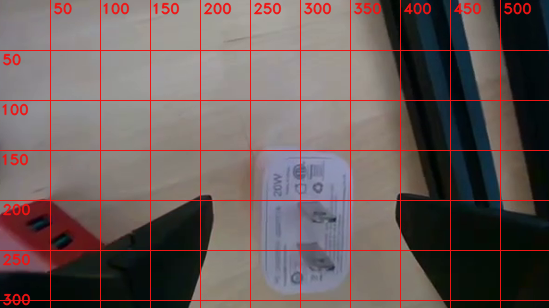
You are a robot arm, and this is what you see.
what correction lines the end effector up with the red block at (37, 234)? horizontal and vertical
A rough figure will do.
90 mm left and 2 mm down
